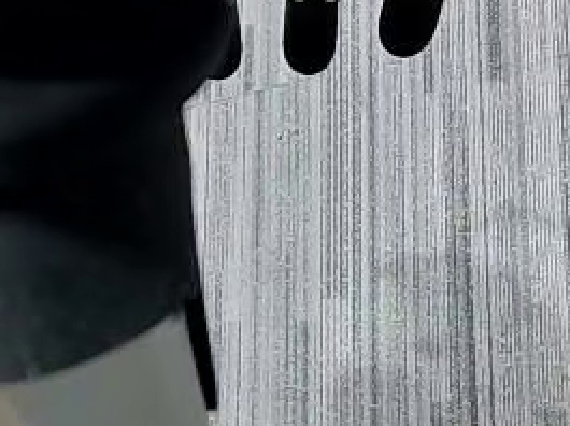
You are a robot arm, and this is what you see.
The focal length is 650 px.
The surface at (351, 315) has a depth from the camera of 0.686 metres.
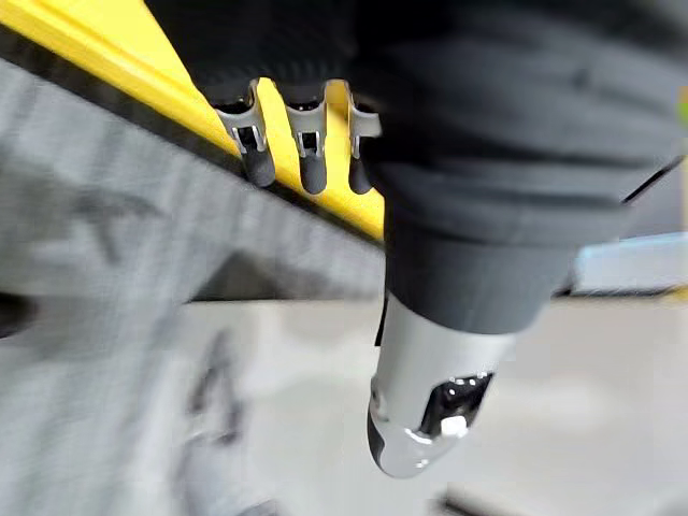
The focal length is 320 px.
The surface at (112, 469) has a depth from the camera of 0.475 metres.
